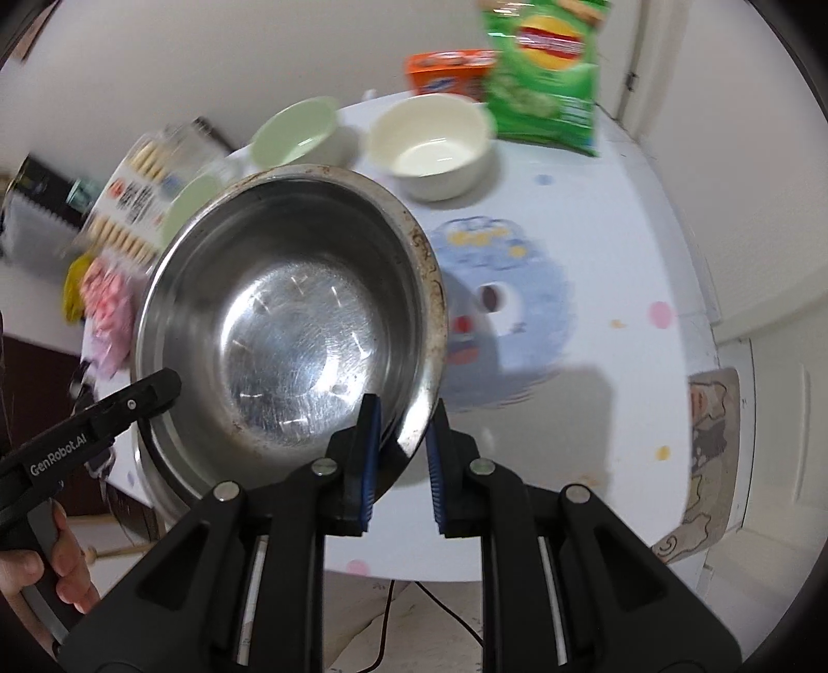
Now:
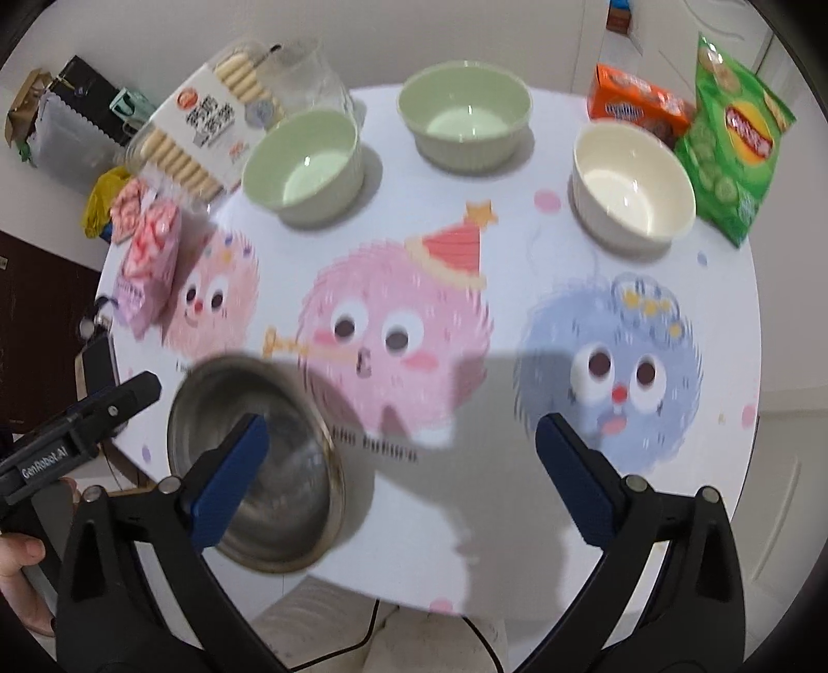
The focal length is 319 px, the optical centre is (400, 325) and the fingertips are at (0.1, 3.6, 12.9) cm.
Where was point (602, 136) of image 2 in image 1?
[395, 118]
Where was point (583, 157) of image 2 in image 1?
[384, 143]
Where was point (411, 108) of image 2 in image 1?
[262, 157]
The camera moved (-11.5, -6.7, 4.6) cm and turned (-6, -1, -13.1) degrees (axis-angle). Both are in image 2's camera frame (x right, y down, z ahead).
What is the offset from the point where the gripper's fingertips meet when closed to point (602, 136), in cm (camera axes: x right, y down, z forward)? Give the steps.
Match in image 1: (395, 118)
Lens distortion: too large to triangulate
Estimated depth: about 19.2 cm
Right of the camera: about 16.9 cm
Down from the camera: about -15.8 cm
Offset = (right, down, depth) - fingertips = (16.9, -15.8, 19.2) - (0.1, 3.6, 12.9) = (16.8, -19.4, 6.3) cm
Between the fingers? no
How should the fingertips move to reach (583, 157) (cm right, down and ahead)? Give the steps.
Match in image 1: (384, 143)
Lens distortion: too large to triangulate
Estimated depth: about 20.8 cm
Right of the camera: about 15.4 cm
Down from the camera: about -14.2 cm
Offset = (right, down, depth) - fingertips = (15.4, -14.2, 20.8) - (0.1, 3.6, 12.9) = (15.3, -17.8, 7.9) cm
Between the fingers? no
